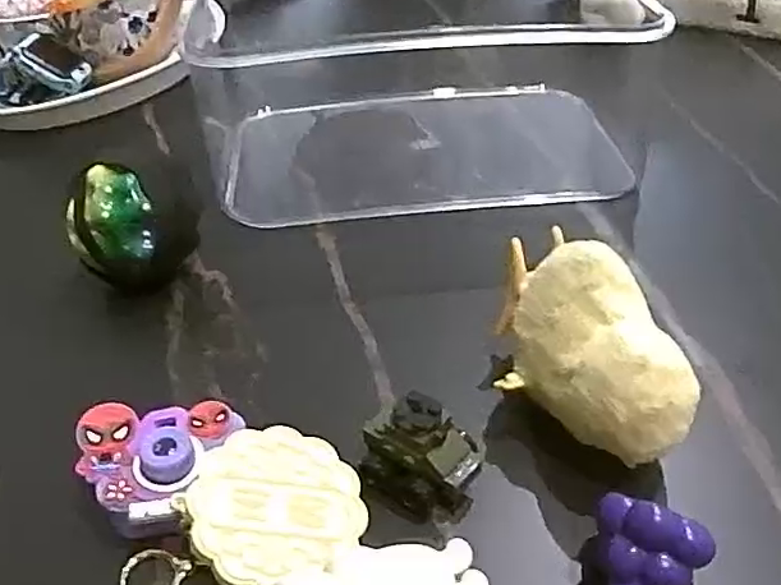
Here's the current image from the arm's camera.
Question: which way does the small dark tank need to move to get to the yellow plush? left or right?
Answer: right

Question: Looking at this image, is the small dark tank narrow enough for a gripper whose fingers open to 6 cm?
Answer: yes

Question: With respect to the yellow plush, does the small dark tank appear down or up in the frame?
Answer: down

